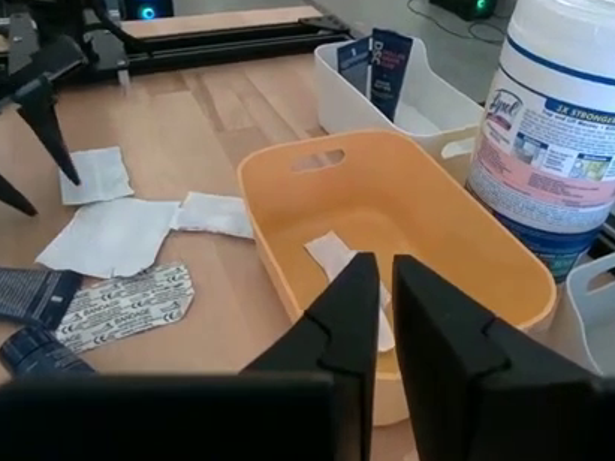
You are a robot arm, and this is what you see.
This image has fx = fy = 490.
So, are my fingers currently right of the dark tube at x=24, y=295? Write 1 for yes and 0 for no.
1
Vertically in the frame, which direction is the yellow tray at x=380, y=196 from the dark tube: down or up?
up
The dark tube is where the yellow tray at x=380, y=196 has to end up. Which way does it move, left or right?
left
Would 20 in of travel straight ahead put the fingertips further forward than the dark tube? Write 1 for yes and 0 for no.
1
